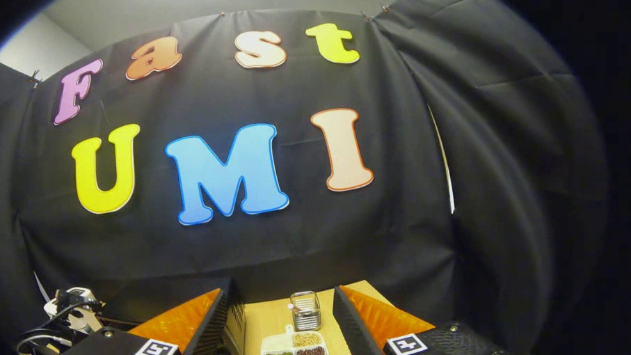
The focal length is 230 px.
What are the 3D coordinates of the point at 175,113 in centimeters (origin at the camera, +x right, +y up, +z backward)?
(-40.5, 23.2, -54.6)

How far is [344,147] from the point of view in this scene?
26.81 inches

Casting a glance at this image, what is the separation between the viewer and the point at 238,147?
1.956ft

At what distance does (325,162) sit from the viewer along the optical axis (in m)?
0.669

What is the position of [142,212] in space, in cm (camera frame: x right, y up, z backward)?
(-52.2, -11.1, -51.6)

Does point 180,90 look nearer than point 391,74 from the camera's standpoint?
Yes

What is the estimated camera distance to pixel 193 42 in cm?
55.9

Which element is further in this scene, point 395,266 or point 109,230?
point 395,266

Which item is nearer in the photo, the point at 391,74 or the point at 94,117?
the point at 94,117

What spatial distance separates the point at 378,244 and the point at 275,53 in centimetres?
81.7

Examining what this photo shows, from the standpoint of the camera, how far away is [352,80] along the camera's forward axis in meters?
0.705

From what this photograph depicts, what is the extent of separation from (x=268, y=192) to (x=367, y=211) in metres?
0.322

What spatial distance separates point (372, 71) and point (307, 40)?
10.49 inches

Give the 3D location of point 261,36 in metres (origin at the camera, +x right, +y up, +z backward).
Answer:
(-0.156, 0.585, -0.632)

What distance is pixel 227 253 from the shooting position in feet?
1.943

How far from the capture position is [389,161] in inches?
28.40

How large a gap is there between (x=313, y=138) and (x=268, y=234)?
350mm

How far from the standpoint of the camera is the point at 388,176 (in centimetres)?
72.0

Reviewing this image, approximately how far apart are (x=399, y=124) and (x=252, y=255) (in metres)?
0.692

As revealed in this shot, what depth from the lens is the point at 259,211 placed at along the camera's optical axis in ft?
2.007

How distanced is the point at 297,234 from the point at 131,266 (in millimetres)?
586
